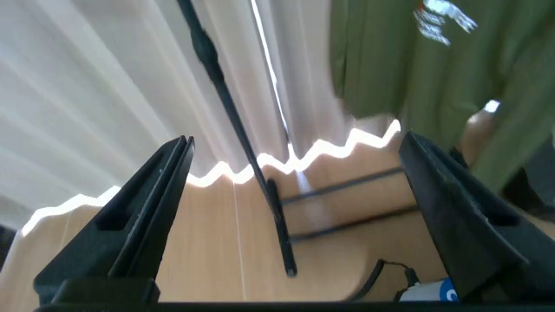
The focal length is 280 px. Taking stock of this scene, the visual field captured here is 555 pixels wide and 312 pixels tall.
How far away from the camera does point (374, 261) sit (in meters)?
0.960

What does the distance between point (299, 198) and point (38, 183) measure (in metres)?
0.997

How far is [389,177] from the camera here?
1.101 m

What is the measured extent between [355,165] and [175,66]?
774 mm

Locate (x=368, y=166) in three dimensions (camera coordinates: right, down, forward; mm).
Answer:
(377, 45, 1138)

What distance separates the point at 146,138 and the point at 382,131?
35.27 inches

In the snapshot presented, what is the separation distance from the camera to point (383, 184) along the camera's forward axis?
109.1 centimetres

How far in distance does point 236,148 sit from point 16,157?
2.369 feet

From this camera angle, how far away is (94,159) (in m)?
0.989

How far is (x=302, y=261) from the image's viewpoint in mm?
1003

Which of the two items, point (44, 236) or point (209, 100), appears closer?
point (209, 100)

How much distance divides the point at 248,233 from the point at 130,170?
20.54 inches

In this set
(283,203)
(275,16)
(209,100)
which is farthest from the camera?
(283,203)

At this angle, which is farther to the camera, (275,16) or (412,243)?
(412,243)

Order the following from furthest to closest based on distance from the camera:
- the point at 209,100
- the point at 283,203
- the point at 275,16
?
the point at 283,203 > the point at 209,100 > the point at 275,16

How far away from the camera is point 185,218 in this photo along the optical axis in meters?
1.167

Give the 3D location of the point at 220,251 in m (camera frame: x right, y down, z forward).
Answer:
(-0.210, 0.370, 1.072)

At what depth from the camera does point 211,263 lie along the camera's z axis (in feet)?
3.462

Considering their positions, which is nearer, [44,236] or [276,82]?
[276,82]

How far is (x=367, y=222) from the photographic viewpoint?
102.9 centimetres

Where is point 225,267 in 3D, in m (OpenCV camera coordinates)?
(-0.188, 0.418, 1.040)

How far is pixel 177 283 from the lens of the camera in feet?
3.425

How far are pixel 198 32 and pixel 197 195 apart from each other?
908 millimetres
